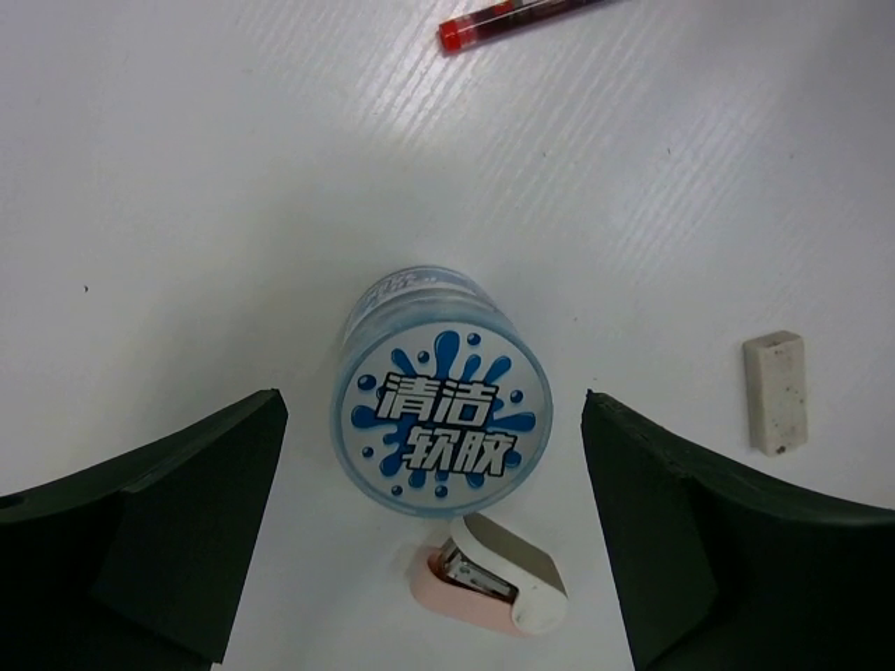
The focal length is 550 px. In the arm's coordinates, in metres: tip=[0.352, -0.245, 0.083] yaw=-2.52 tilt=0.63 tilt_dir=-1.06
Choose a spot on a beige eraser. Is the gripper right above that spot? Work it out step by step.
Beige eraser: at (775, 357)
Where the gripper would land: (427, 399)
Error right in the image ≈ 0.151 m
Error up in the image ≈ -0.011 m (measured in the arm's xy plane; from this camera angle, the point appears above the landing spot)
Image right, in the arm's axes = (cos(yaw), sin(yaw)) = (cos(-2.52), sin(-2.52)) = (-0.813, -0.582)
Image up, in the arm's axes = (-sin(yaw), cos(yaw)) = (0.582, -0.813)
Move = error right · image right + error up · image up = 0.151 · (-0.813, -0.582) + (-0.011) · (0.582, -0.813) = (-0.129, -0.079) m
Goal = tip + move = (0.352, -0.245) + (-0.129, -0.079) = (0.223, -0.324) m
Length of the move = √((-0.129)² + (-0.079)²) = 0.151 m
Lined up (within 0.02 m)? 0.151 ≥ 0.02, so no
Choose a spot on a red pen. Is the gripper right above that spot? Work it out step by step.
Red pen: at (464, 31)
Where the gripper would land: (427, 399)
Error right in the image ≈ 0.017 m
Error up in the image ≈ 0.110 m
Image right, in the arm's axes = (cos(yaw), sin(yaw)) = (cos(-2.52), sin(-2.52)) = (-0.813, -0.582)
Image up, in the arm's axes = (-sin(yaw), cos(yaw)) = (0.582, -0.813)
Move = error right · image right + error up · image up = 0.017 · (-0.813, -0.582) + 0.110 · (0.582, -0.813) = (0.050, -0.099) m
Goal = tip + move = (0.352, -0.245) + (0.050, -0.099) = (0.402, -0.344) m
Length of the move = √(0.050² + (-0.099)²) = 0.111 m
Lined up (within 0.02 m)? 0.111 ≥ 0.02, so no
